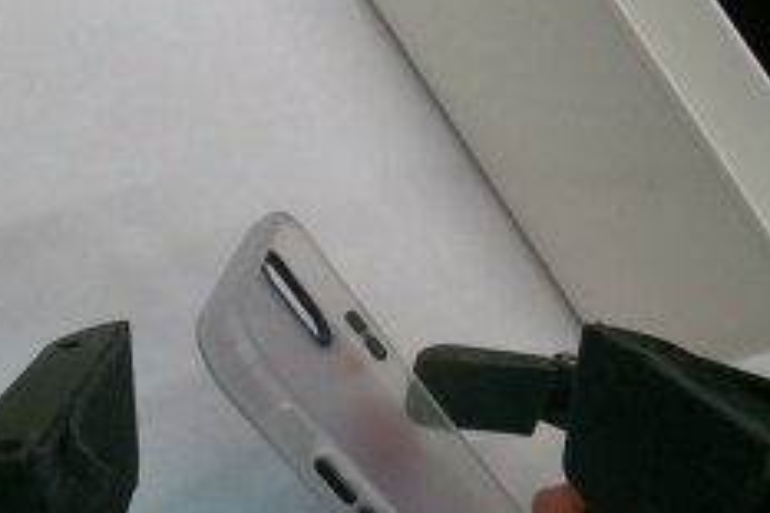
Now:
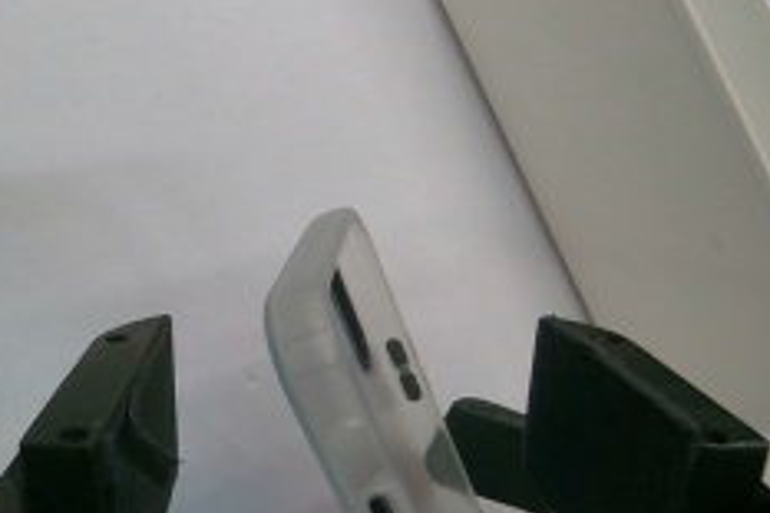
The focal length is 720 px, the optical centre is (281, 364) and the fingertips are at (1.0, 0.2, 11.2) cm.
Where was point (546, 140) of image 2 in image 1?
[481, 106]
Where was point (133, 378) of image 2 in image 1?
[79, 387]
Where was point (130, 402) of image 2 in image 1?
[73, 411]
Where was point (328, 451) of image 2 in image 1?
[271, 433]
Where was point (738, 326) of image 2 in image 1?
[683, 260]
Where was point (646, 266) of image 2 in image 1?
[589, 214]
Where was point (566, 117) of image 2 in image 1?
[495, 82]
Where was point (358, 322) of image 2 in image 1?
[314, 304]
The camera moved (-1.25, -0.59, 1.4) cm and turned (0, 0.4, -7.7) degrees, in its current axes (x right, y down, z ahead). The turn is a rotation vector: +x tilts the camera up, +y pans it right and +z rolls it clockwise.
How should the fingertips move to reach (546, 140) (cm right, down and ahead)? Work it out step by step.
In image 1: (481, 106)
Lens distortion: small
With the camera's turn undone = (481, 106) rotated by (0, -0.4, 7.7) degrees = (508, 135)
Parallax in x = 508 - 546 = -38 px
Pixels from centre = 508 - 281 = 227 px
Depth = (focal length × move right - pixels from centre × move ahead) / parallax = (720 × (-1.25) - 227 × 1.4) / (-38) = (-900 - 317.8) / (-38) = -1217.8 / (-38) = 32.0 cm
Right of the camera = (x - centre x) × depth / focal length = (546 - 281) × 32.0 / 720 = 11.8 cm
Down from the camera = (y - centre y) × depth / focal length = (140 - 364) × 32.0 / 720 = -10.0 cm
Offset = (right, down, depth) - fingertips = (11.8, -10.0, 32.0) - (1.0, 0.2, 11.2) = (10.8, -10.2, 20.8) cm
If I closed now, would that point be between the fingertips? no
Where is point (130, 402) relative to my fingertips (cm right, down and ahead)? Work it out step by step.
In image 1: (73, 411)
Lens distortion: small
With the camera's turn undone = (73, 411) rotated by (0, -0.4, 7.7) degrees = (63, 382)
Parallax in x = 63 - 130 = -67 px
Pixels from centre = 63 - 281 = -218 px
Depth = (focal length × move right - pixels from centre × move ahead) / parallax = (720 × (-1.25) - (-218) × 1.4) / (-67) = (-900 - (-305.2)) / (-67) = -594.8 / (-67) = 8.9 cm
Right of the camera = (x - centre x) × depth / focal length = (130 - 281) × 8.9 / 720 = -1.9 cm
Down from the camera = (y - centre y) × depth / focal length = (402 - 364) × 8.9 / 720 = 0.5 cm
Offset = (right, down, depth) - fingertips = (-1.9, 0.5, 8.9) - (1.0, 0.2, 11.2) = (-2.9, 0.3, -2.3) cm
If I closed now, would that point be between the fingertips? maybe
